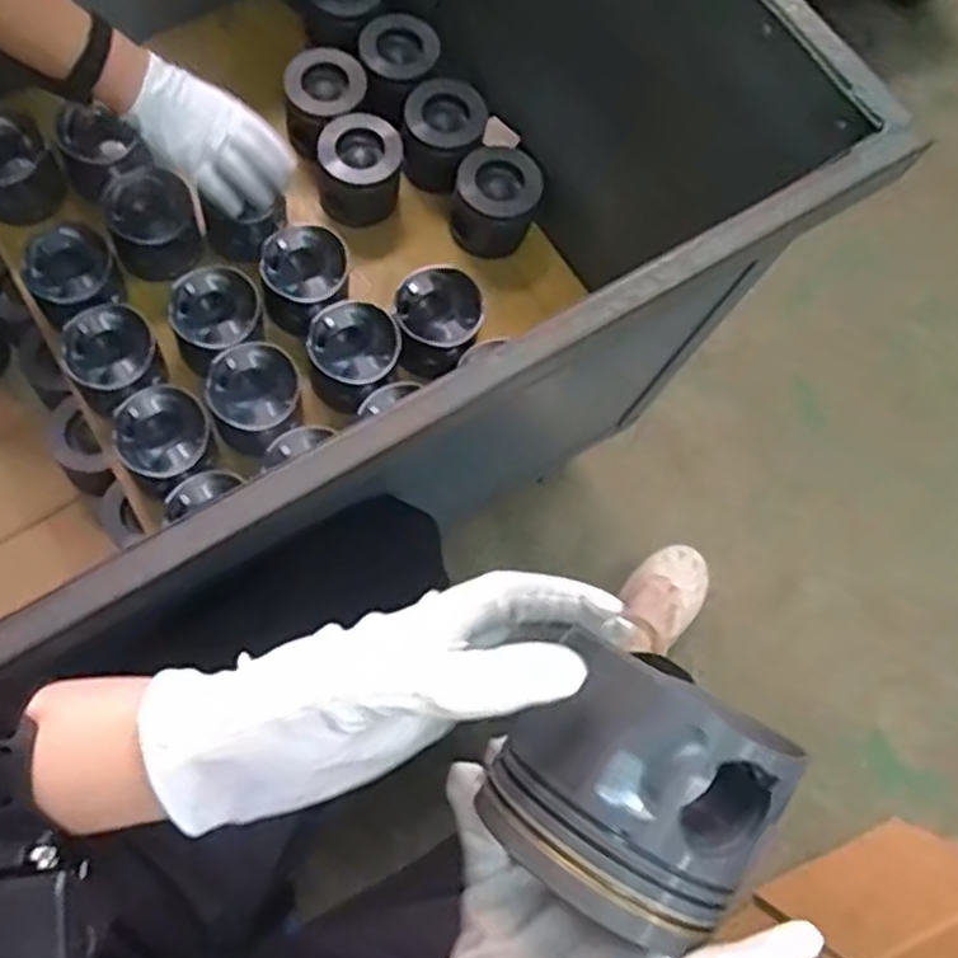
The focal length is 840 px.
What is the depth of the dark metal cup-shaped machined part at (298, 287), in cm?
87.8
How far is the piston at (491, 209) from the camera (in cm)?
91.3
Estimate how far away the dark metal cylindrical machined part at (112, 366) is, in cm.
81.8
